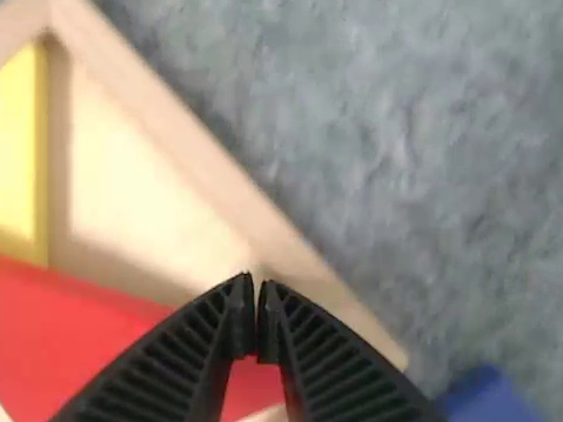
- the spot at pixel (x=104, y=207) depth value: 13 cm.
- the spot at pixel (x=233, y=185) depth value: 13 cm.
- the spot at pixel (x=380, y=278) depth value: 14 cm.
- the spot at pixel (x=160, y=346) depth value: 10 cm.
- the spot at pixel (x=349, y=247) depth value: 13 cm.
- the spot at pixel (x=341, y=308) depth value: 13 cm.
